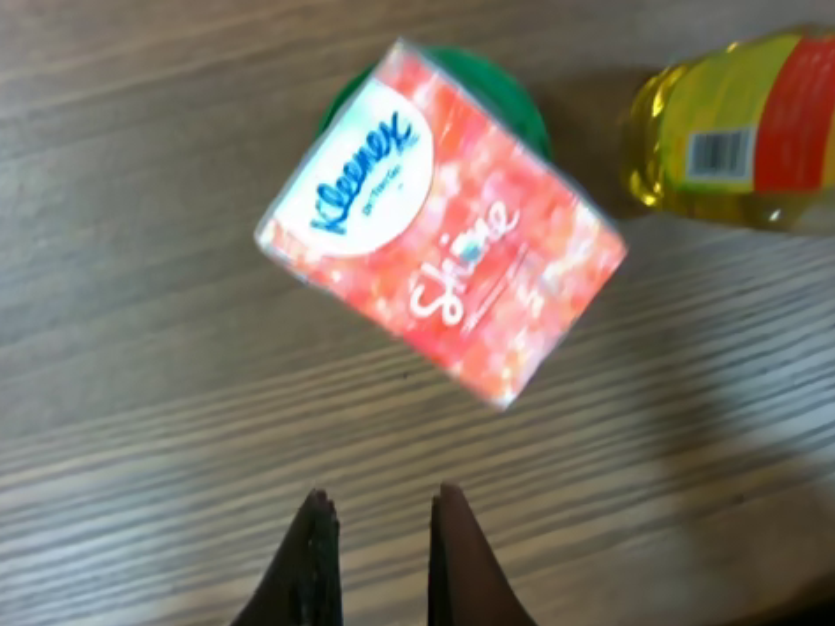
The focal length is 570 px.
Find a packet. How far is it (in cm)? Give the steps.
Position in the image: (425, 219)
Edges: (323, 136), (567, 327)
Apparent size = √((567 − 323)² + (327 − 136)²) = 310 px
Actual size ≈ 7.2 cm
Depth = focal length × actual size / apparent size = 570 × 7.2 / 310 = 13.2 cm
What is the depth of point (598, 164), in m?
0.245
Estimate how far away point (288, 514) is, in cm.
26.5
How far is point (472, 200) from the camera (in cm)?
12.9
